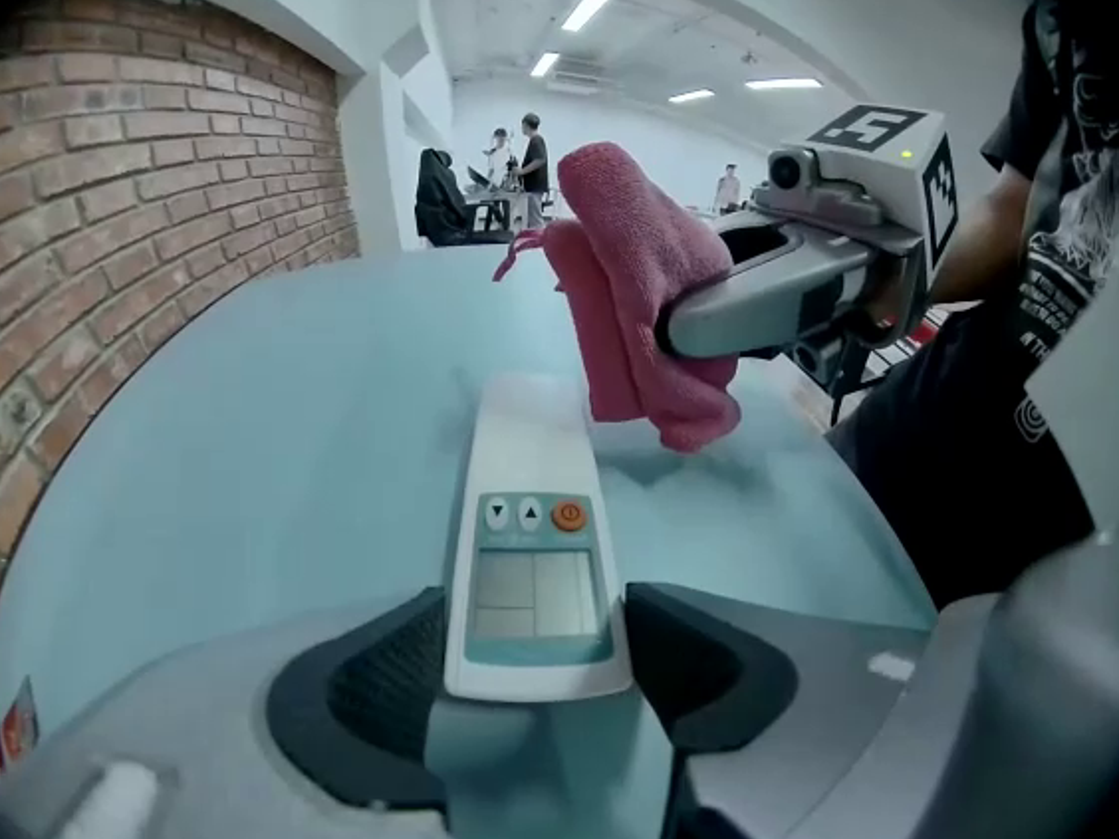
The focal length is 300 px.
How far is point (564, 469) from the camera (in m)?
0.11
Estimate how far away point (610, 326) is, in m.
0.11
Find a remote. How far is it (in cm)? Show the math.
Position in the image: (532, 536)
Edge pixels: (455, 544), (610, 544)
Size in pixels = 610 - 455 = 155 px
Actual size ≈ 5.1 cm
Distance = focal length × actual size / size in pixels = 300 × 5.1 / 155 = 9.9 cm
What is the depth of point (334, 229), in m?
0.86
